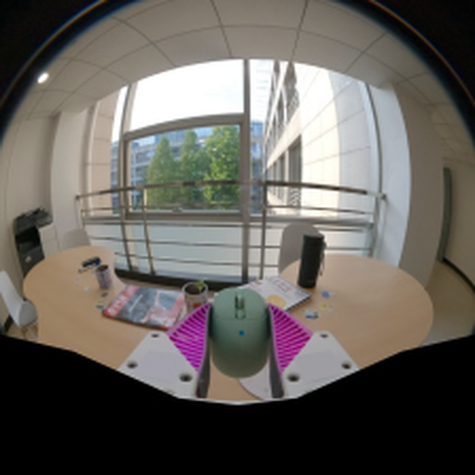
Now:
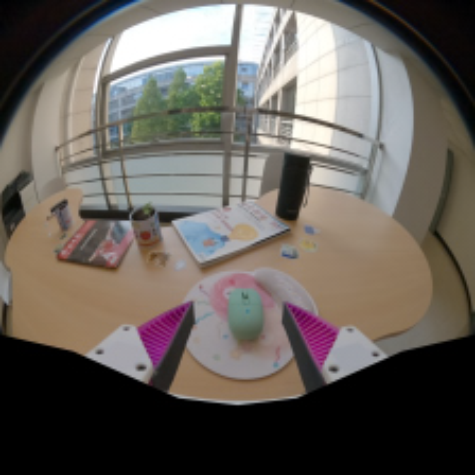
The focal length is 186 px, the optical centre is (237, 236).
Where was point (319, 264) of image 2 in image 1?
[334, 320]
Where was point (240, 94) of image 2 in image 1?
[255, 166]
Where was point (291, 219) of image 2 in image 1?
[310, 287]
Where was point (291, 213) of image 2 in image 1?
[310, 282]
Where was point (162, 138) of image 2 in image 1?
[184, 209]
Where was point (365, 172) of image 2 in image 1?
[372, 226]
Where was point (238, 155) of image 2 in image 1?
[256, 227]
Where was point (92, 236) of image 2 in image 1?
[139, 300]
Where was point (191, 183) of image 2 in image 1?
[213, 252]
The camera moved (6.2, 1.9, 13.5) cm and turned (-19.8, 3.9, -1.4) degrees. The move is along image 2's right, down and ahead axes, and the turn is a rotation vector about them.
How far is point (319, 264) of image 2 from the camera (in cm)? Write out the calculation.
In image 1: (334, 320)
Lens distortion: too large to triangulate
Estimated depth ~ 42.4 cm
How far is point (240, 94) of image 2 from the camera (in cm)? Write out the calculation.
In image 1: (255, 166)
Lens distortion: too large to triangulate
Estimated depth ~ 130.9 cm
